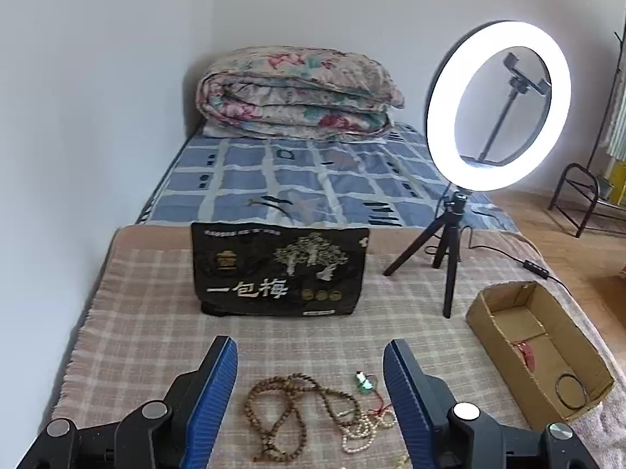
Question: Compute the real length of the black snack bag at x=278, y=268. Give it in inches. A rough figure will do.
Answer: About 9in

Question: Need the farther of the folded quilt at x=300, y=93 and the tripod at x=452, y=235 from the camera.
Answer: The folded quilt

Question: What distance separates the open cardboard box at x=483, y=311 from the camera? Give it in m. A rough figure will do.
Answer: About 0.47m

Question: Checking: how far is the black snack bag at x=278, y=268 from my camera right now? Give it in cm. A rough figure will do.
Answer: About 46cm

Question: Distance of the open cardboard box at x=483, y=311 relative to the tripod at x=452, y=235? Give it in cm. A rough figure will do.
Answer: About 13cm

